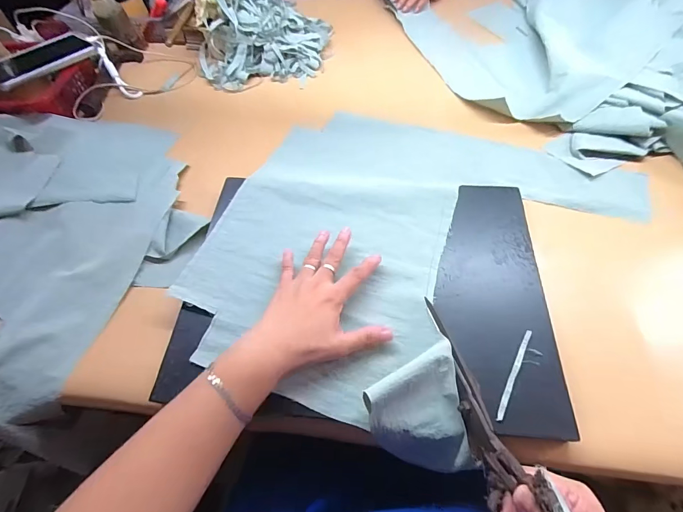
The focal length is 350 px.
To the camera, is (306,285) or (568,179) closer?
(306,285)

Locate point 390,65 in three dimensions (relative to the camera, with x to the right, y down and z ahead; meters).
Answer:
(0.096, -0.371, 0.656)

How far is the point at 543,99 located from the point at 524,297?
0.37 m

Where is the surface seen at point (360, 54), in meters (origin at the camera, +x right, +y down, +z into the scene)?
(0.038, -0.404, 0.676)

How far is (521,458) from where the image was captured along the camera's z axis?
341 millimetres

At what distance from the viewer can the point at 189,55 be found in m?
0.70

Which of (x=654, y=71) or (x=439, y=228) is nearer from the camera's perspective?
(x=439, y=228)

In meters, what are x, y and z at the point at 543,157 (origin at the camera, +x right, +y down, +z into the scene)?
(0.302, -0.150, 0.513)

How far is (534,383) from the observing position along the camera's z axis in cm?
34.6

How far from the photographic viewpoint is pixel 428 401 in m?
0.33

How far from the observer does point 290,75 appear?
64.2cm

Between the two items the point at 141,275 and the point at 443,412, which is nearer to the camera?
the point at 443,412

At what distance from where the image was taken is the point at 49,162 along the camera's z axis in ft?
1.65

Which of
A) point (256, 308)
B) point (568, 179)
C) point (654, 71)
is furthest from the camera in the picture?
point (654, 71)

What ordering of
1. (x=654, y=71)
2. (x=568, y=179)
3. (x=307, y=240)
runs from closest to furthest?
(x=307, y=240)
(x=568, y=179)
(x=654, y=71)

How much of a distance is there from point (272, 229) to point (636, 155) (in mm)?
530

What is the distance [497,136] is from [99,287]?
62.8 cm

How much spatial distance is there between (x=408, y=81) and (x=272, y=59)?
0.844 ft

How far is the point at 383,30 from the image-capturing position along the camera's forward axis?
0.70m

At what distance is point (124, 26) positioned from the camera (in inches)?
25.04

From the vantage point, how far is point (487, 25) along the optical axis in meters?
0.70

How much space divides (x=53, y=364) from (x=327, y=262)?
32.6 centimetres

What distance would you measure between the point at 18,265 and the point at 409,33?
75.7 centimetres
